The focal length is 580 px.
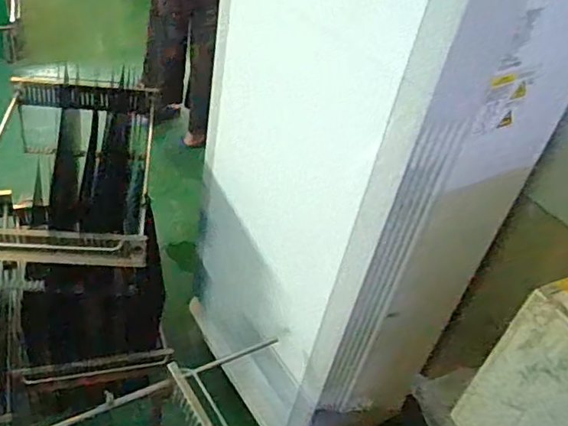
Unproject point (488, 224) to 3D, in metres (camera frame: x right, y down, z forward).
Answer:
(0.470, 0.026, 1.505)

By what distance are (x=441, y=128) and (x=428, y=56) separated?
0.420 feet

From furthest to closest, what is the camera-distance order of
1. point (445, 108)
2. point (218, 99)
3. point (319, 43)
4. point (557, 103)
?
point (218, 99), point (557, 103), point (319, 43), point (445, 108)

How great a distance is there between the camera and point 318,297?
4.278 feet

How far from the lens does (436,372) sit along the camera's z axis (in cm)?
177.8

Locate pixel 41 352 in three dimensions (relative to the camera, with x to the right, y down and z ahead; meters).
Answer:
(-0.636, 0.366, 1.446)

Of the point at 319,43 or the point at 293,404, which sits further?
the point at 293,404

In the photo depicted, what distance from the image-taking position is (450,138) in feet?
3.206

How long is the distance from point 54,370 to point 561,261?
129.6 centimetres

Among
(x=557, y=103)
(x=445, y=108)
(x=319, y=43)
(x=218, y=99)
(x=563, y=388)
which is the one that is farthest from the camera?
(x=218, y=99)

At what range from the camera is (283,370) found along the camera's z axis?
59.49 inches

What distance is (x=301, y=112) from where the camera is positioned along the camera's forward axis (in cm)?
118.0

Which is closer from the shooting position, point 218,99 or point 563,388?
point 563,388

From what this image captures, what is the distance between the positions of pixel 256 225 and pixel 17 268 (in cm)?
61.0

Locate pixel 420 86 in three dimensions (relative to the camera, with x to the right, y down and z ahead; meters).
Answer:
(0.191, -0.185, 0.896)

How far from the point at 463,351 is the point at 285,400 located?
1.745 feet

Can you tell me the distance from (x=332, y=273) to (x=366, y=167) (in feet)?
0.910

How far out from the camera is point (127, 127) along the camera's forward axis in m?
1.509

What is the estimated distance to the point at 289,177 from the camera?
4.182 feet

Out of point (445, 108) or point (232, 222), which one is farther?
point (232, 222)

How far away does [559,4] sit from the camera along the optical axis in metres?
0.905

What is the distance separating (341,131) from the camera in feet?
3.595

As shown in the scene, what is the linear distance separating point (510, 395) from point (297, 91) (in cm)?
65.5
